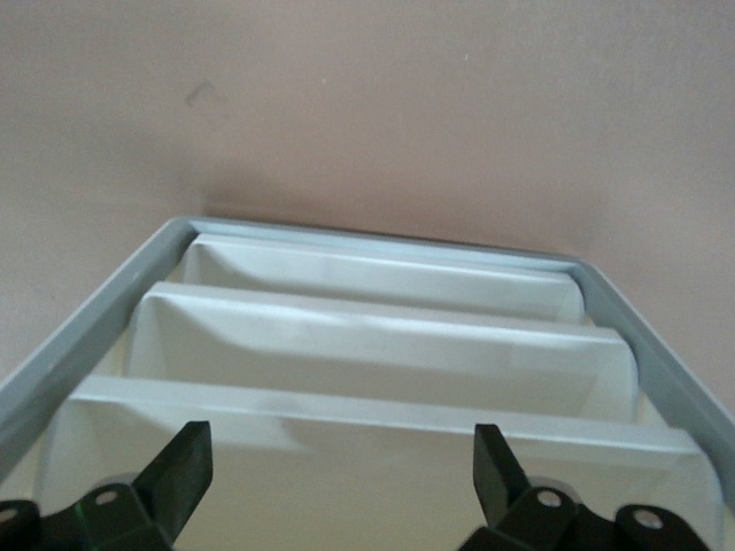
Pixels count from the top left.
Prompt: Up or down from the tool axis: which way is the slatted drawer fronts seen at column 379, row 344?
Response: up

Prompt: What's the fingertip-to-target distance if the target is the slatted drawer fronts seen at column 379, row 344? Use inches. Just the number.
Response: 3.2

